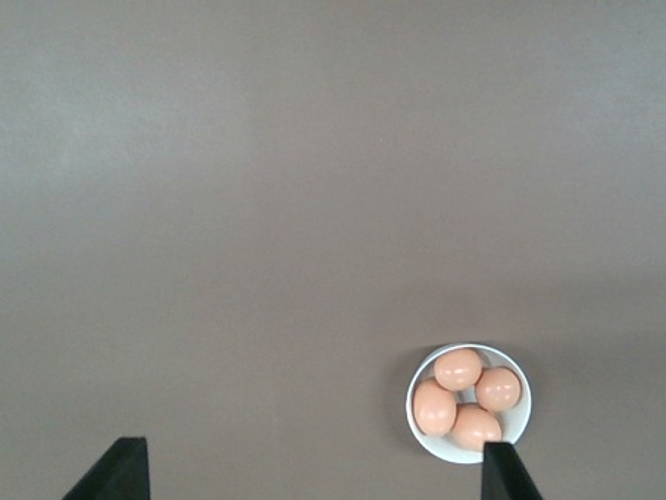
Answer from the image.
If I wanted my jaws lined up with the egg located at (x=434, y=405), how far would I slide sideways in centimetres? -> 8.6 centimetres right
How far is it from the fingertips to the white bowl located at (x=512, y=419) in centimetres? -> 42.7 centimetres
How far forward along the approach axis does the egg located at (x=434, y=405) sit relative to the gripper's fingertips in centimetres? -> 35.9 centimetres
